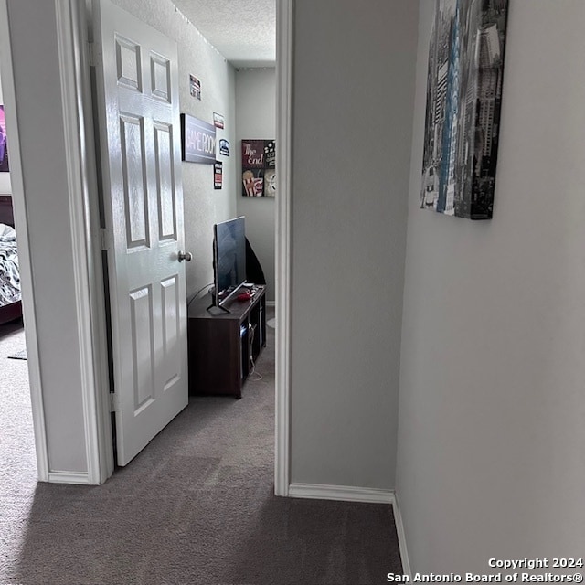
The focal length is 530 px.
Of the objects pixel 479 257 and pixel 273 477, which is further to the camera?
pixel 273 477

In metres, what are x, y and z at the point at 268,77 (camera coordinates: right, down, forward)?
(-0.24, -2.17, 5.39)

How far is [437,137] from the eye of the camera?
136cm

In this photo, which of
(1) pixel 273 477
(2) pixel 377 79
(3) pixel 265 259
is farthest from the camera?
(3) pixel 265 259

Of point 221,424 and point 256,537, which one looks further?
point 221,424

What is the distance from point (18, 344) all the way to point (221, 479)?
9.72ft

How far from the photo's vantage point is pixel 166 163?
287 cm

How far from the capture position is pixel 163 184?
2836 millimetres

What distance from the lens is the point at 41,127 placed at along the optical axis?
2.17 metres

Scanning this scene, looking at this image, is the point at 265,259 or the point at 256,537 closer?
the point at 256,537

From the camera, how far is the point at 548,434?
0.68 meters

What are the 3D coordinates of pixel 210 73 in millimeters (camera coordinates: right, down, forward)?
(-676, -1808, 4410)

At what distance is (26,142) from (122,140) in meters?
0.40

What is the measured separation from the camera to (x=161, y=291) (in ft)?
9.40

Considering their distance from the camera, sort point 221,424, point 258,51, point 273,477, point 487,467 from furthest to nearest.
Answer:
1. point 258,51
2. point 221,424
3. point 273,477
4. point 487,467

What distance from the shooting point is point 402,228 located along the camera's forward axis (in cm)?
210

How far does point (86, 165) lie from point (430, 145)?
146 centimetres

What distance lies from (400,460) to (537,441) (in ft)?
4.85

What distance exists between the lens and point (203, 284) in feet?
13.6

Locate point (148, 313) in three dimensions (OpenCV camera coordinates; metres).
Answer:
(-0.74, 0.11, 2.73)

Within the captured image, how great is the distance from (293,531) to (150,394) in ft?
3.61

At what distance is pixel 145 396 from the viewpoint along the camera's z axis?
2.73 meters

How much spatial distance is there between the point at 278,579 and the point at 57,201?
1.69 m
